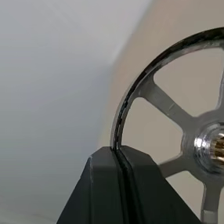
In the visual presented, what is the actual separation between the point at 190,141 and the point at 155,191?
1.64 inches

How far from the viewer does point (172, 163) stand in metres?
0.110

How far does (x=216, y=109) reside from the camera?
10.9cm

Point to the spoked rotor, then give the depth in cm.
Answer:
(222, 149), 9.9 cm

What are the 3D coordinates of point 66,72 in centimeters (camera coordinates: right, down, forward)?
(-12.7, -10.9, 85.4)

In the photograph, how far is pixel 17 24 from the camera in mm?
749

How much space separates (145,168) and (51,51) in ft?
2.520

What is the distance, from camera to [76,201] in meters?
0.070

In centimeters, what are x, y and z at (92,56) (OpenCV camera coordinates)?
(-5.1, -14.7, 82.4)

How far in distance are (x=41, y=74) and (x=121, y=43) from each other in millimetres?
240

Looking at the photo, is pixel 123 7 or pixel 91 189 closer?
pixel 91 189

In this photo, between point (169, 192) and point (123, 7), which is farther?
point (123, 7)

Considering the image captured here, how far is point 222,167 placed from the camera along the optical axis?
4.01 inches

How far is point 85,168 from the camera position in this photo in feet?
0.263

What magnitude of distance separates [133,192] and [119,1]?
700 millimetres

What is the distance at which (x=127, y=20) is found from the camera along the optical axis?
0.755 meters

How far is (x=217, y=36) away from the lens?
10.5 centimetres
